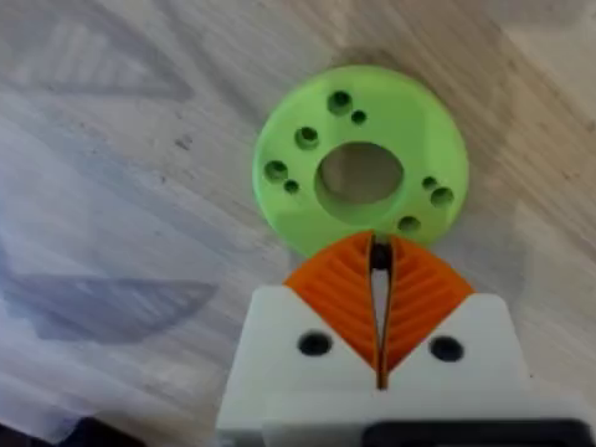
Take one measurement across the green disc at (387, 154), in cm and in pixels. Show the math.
Actual size: about 9.1 cm
Endpoints: (252, 169), (464, 146)
Apparent size = sqrt((464 - 252)^2 + (169 - 146)^2) = 213 px
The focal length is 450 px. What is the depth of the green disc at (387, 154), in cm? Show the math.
Distance from the camera = focal length * actual size / apparent size = 450 * 9.1 / 213 = 19.2 cm
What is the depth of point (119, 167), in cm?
20.3
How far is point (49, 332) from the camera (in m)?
0.252
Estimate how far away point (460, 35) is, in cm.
17.7
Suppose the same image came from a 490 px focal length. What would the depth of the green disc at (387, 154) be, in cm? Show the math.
Distance from the camera = focal length * actual size / apparent size = 490 * 9.1 / 213 = 20.9 cm
